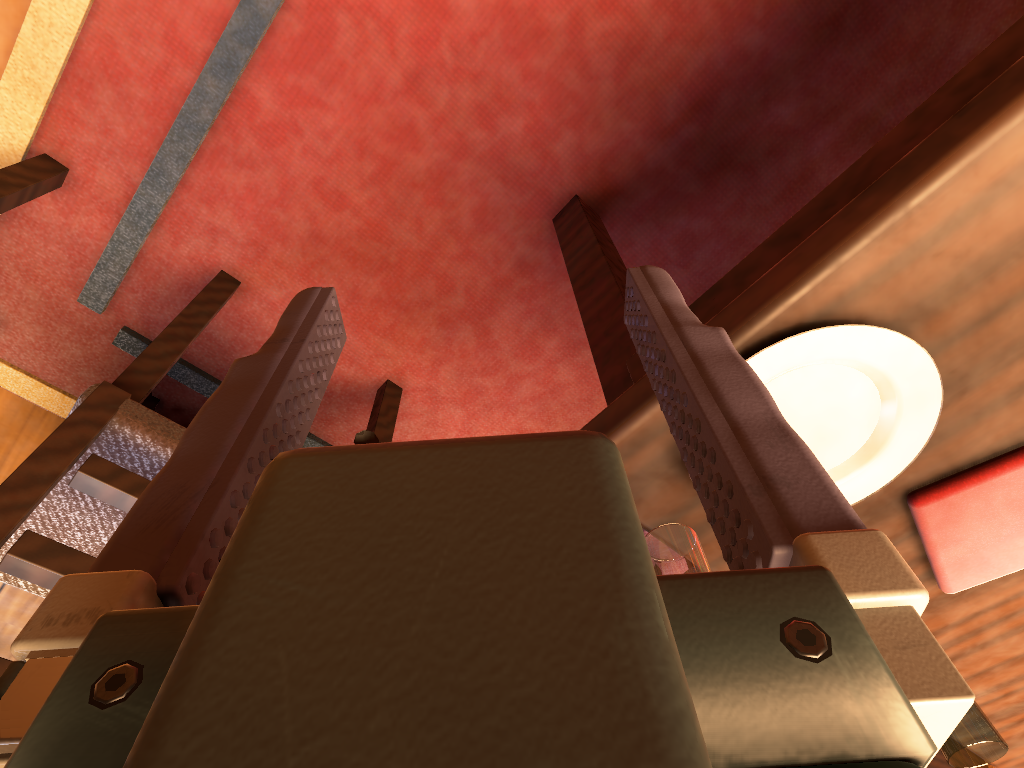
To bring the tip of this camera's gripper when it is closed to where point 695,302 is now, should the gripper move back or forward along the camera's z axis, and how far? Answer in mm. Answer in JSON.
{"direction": "forward", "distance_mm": 397}

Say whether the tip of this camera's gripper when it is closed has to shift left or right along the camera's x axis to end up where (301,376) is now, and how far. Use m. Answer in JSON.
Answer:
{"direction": "left", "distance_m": 0.039}

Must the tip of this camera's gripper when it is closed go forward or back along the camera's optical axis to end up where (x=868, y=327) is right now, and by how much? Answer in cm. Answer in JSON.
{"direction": "forward", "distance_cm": 28.8}

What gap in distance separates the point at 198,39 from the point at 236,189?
25.1 centimetres

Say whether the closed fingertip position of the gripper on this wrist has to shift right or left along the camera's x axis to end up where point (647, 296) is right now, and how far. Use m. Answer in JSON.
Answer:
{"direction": "right", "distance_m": 0.042}

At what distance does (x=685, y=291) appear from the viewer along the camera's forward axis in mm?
1286

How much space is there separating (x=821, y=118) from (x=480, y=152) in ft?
2.120

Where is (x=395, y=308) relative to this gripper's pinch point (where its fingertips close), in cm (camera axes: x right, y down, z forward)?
(-24.8, -14.3, 111.6)

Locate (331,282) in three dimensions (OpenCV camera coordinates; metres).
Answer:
(-0.385, -0.217, 1.243)

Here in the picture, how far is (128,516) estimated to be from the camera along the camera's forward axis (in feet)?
0.297

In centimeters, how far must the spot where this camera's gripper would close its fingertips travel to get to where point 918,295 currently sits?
44.5

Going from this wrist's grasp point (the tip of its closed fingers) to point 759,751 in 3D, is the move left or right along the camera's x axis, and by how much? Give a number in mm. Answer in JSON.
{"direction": "right", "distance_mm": 29}

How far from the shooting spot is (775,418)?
0.102m

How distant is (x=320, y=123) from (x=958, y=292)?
1.017m

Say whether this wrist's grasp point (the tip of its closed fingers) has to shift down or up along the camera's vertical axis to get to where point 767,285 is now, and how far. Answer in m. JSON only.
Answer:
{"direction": "up", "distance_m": 0.058}

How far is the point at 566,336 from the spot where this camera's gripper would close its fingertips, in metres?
1.182

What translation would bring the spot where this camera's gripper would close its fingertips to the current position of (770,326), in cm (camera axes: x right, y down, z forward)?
(21.8, -2.4, 30.5)

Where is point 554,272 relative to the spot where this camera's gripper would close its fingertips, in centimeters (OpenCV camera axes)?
(9.9, -21.6, 108.3)

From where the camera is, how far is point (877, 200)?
437 millimetres

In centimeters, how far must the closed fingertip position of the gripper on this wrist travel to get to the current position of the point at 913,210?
40.7
